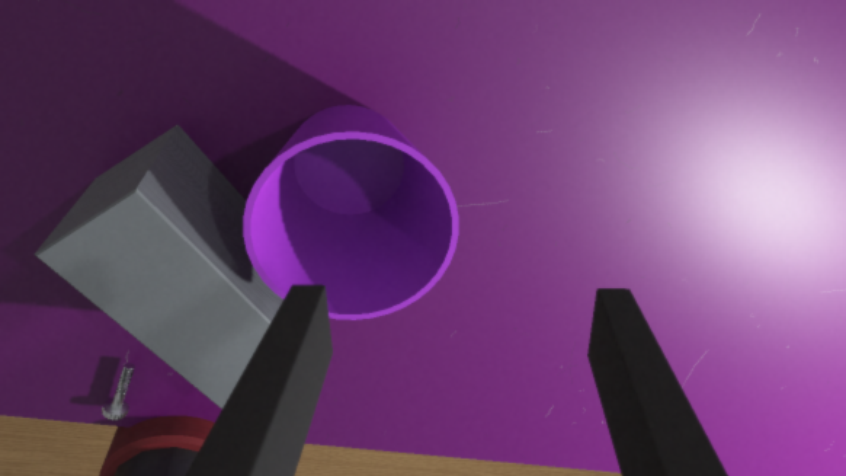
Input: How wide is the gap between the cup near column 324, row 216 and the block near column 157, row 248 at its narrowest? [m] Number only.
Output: 0.013
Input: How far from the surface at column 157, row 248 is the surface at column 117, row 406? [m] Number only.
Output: 0.175
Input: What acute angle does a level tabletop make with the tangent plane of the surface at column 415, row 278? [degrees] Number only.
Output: 80
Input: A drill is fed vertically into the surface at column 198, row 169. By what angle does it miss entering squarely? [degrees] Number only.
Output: 90
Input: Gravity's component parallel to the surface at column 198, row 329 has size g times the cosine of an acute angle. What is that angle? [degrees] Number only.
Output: 90
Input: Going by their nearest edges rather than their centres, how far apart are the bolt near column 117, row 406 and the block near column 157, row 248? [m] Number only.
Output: 0.068
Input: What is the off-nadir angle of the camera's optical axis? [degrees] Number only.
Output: 30
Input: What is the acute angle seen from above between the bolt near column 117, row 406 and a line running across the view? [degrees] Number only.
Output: 64
